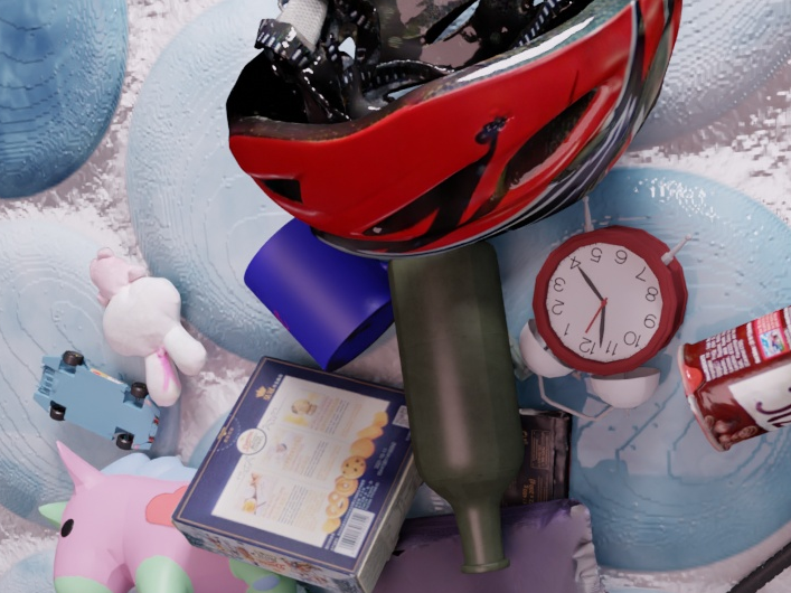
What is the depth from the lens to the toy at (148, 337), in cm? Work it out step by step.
Edge pixels: (98, 252), (197, 374)
True size parallel to the image plane ≈ 12.2 cm
Size in pixels = sqrt((197 - 98)^2 + (374 - 252)^2) = 157 px
Focal length ≈ 1030 px
Distance = focal length * true size / size in pixels = 1030 * 12.2 / 157 = 80.0 cm
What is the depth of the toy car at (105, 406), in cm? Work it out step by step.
Edge pixels: (41, 376), (158, 427)
True size parallel to the image plane ≈ 10.4 cm
Size in pixels = sqrt((158 - 41)^2 + (427 - 376)^2) = 128 px
Distance = focal length * true size / size in pixels = 1030 * 10.4 / 128 = 83.7 cm
